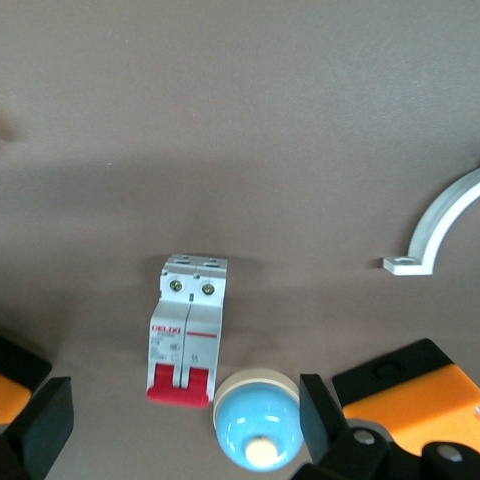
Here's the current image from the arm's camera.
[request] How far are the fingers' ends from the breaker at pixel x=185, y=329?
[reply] ~34 millimetres.
